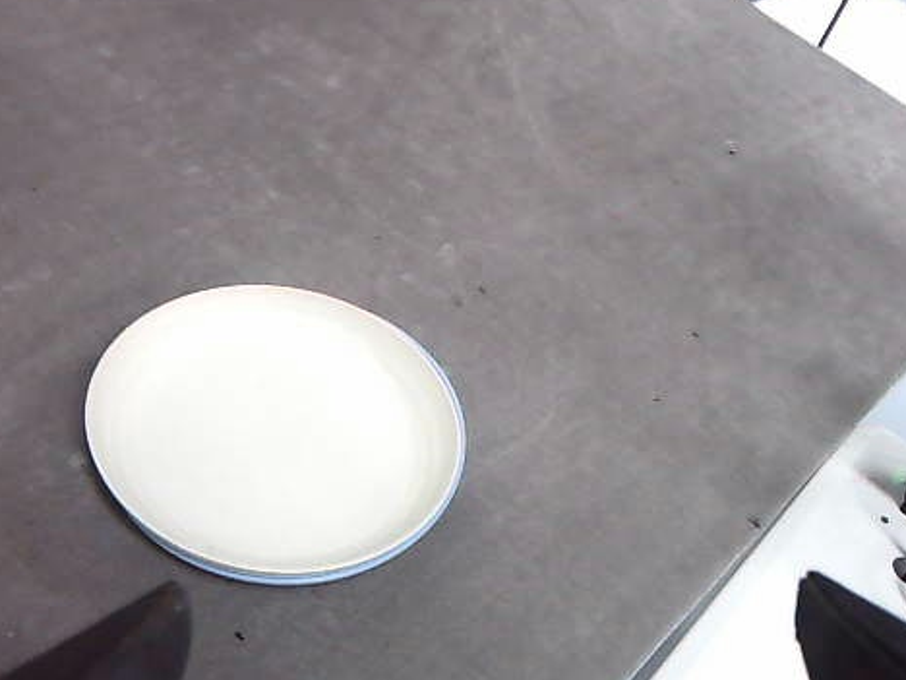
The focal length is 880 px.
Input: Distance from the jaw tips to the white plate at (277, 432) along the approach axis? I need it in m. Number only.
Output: 0.367
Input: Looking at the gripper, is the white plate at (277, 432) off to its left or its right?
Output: left
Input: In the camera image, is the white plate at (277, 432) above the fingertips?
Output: yes
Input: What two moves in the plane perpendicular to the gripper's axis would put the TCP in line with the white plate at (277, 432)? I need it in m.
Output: left: 0.129; down: 0.132
